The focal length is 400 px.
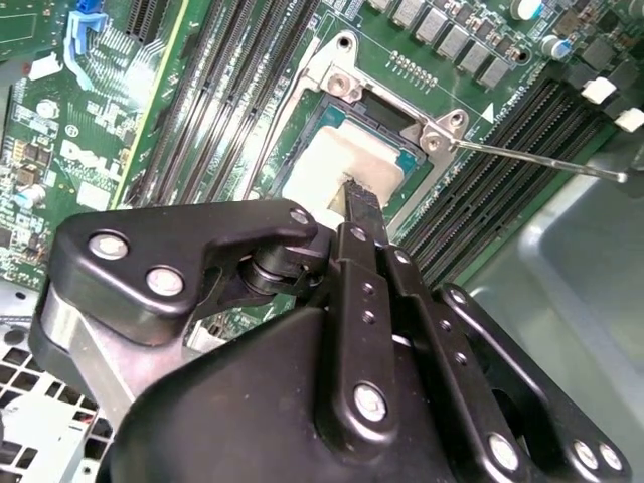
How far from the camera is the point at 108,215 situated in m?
0.077

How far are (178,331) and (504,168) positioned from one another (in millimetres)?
152

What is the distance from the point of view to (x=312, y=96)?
0.158 m

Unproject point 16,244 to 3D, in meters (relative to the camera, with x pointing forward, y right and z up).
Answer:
(0.198, -0.153, -0.002)

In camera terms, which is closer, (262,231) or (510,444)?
(510,444)

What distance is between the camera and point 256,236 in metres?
0.099

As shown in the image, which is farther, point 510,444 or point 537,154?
point 537,154

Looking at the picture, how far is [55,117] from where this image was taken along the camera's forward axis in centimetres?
16.4

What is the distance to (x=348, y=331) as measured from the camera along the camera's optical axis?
0.251 feet

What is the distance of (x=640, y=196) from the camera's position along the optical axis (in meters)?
0.153

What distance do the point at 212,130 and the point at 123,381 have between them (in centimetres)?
12.2

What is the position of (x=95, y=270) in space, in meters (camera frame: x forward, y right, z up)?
(0.065, -0.037, -0.005)

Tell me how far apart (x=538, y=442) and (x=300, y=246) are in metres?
0.074

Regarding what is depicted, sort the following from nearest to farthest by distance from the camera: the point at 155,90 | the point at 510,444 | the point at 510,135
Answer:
the point at 510,444
the point at 155,90
the point at 510,135

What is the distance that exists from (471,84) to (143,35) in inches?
4.88

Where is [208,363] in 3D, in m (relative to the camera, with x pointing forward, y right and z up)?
(0.064, -0.018, -0.020)

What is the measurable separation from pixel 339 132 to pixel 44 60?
0.117m

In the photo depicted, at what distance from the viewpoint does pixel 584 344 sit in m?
0.144

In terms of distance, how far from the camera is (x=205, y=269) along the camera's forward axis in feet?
0.296

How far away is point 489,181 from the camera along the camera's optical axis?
6.88 inches

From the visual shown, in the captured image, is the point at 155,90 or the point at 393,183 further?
the point at 393,183

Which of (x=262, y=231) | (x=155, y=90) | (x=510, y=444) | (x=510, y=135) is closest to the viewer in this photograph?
(x=510, y=444)

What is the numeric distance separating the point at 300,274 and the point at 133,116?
10.6 cm
